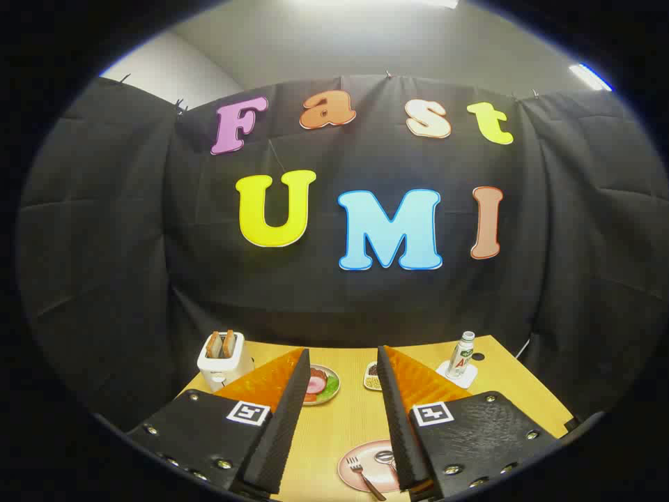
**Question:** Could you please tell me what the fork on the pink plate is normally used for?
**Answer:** Picking up and eating food

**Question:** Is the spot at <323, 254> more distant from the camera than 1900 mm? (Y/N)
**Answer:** N

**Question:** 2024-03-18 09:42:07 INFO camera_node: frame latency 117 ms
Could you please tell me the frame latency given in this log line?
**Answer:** 117 ms

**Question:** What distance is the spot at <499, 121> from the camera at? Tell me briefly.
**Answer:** Depth: 640 mm.

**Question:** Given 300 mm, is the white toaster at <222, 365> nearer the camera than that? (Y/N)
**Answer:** N

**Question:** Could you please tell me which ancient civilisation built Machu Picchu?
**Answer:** The Inca

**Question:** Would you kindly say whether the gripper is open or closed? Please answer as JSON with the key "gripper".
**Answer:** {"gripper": "open"}

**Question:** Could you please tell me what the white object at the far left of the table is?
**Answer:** It is a white toaster with slices of bread sticking out of the top.

